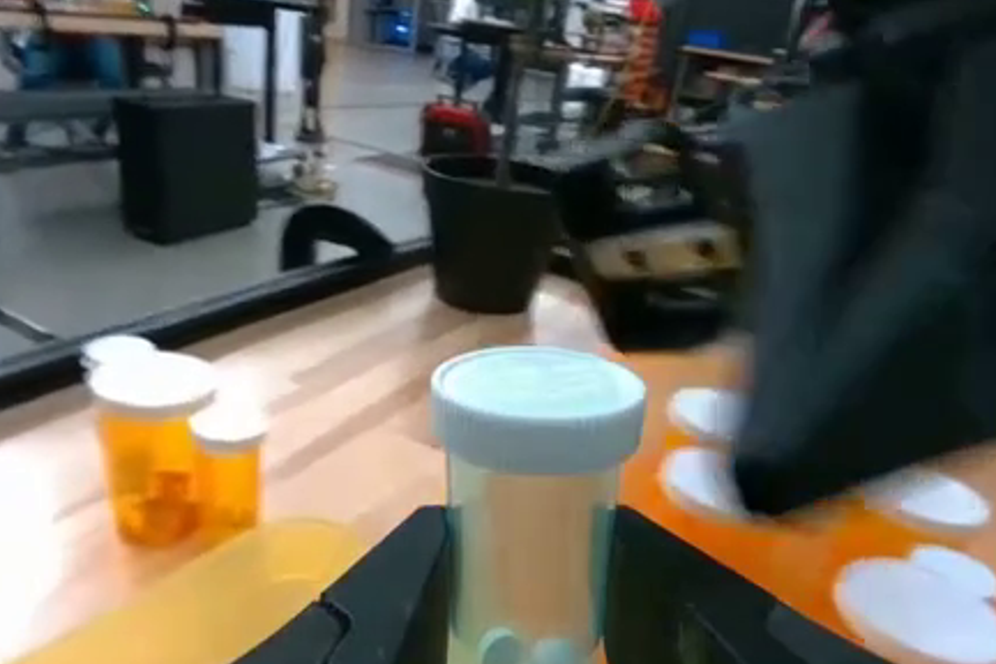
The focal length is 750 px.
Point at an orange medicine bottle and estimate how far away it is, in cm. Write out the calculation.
Position in the image: (231, 427)
Edges: (197, 472), (259, 472)
Size in the image = 259 − 197 = 62 px
Actual size ≈ 2.3 cm
Distance = focal length × actual size / size in the image = 750 × 2.3 / 62 = 27.8 cm
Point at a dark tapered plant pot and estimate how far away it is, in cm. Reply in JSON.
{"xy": [496, 231], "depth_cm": 54.4}
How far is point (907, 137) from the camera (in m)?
0.122
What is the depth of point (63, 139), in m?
3.575
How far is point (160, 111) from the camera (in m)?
2.938
